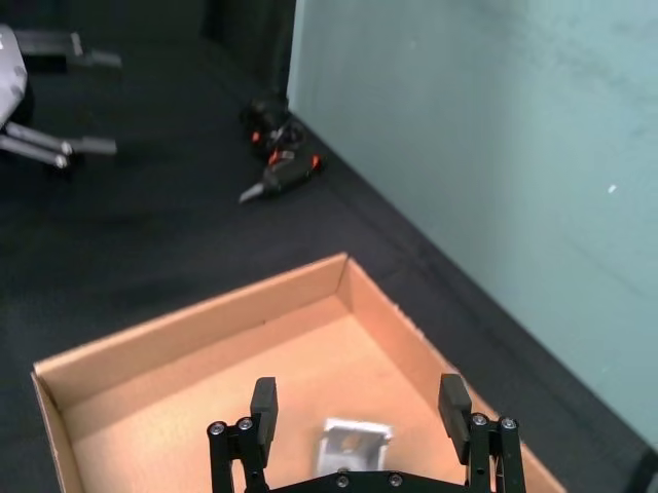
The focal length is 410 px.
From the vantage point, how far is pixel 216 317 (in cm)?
25.6

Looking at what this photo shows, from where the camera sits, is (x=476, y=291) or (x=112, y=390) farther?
(x=476, y=291)

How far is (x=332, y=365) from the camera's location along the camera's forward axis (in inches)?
11.10

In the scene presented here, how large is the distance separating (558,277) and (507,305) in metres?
0.11

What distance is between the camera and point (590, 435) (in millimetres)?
287

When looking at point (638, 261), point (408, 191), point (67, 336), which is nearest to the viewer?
point (67, 336)

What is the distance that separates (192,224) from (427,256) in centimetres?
21.8

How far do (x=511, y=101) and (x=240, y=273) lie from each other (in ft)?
1.59

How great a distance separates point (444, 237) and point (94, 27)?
703mm

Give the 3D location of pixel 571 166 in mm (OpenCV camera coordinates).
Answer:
(326, -108, 539)

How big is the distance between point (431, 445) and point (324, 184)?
0.28 m

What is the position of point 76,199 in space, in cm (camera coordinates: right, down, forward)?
(-21.2, -4.0, 33.9)

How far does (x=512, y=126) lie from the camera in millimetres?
592

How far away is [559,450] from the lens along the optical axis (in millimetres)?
274

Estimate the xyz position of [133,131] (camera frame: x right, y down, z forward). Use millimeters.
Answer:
(-208, -123, 429)

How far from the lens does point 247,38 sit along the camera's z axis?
2.777 feet

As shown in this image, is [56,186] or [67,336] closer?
[67,336]

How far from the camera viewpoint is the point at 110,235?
1.048ft

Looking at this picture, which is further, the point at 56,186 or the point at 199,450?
the point at 56,186

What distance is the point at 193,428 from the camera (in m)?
0.23

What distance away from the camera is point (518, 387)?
30.4 centimetres

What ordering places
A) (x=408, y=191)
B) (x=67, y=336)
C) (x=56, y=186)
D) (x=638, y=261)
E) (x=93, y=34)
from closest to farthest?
(x=67, y=336) → (x=56, y=186) → (x=638, y=261) → (x=93, y=34) → (x=408, y=191)

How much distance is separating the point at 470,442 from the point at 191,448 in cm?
16.1
